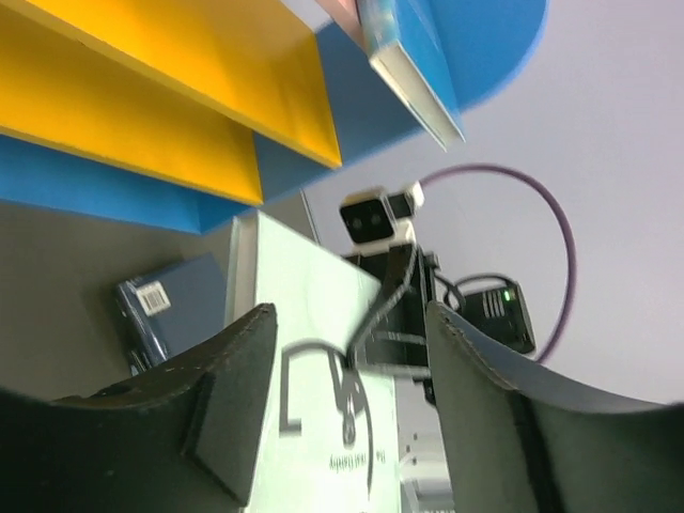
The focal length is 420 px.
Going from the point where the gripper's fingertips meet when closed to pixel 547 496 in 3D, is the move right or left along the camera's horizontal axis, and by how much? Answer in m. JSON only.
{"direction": "right", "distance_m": 0.029}

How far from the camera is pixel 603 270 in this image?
741mm

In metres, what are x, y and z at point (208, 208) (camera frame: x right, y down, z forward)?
(-0.213, -0.074, 0.641)

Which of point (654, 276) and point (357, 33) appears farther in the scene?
point (654, 276)

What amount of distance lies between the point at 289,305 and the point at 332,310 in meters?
0.040

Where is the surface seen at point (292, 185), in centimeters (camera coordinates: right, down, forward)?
(-7.4, -9.6, 55.7)

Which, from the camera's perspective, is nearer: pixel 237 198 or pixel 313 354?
pixel 313 354

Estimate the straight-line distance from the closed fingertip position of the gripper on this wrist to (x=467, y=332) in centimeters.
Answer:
5.1

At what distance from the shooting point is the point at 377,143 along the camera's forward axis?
1.614 ft

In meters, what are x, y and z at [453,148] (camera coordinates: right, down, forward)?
(0.215, -0.221, 0.843)

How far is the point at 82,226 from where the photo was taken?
50.0cm

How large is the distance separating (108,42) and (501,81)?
34.8 cm

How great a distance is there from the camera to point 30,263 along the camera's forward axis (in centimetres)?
44.1

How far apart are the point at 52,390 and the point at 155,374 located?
44.4cm

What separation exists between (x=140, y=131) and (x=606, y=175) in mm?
733

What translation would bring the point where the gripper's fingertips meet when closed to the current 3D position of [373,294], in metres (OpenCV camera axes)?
(0.017, 0.006, 0.137)

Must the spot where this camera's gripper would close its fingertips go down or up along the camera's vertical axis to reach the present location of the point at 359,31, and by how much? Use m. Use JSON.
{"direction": "up", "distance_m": 0.186}

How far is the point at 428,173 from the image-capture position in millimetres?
871

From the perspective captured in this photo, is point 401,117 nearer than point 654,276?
Yes

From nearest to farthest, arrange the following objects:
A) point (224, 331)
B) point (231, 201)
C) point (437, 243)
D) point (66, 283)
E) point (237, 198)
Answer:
1. point (224, 331)
2. point (66, 283)
3. point (237, 198)
4. point (231, 201)
5. point (437, 243)

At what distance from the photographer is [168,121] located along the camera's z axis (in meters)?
0.478

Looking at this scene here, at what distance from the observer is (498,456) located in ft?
0.241

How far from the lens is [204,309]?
552 millimetres

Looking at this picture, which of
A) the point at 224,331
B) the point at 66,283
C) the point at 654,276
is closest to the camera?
the point at 224,331

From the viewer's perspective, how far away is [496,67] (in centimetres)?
42.2

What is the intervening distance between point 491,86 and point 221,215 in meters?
0.408

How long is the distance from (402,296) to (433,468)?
400 millimetres
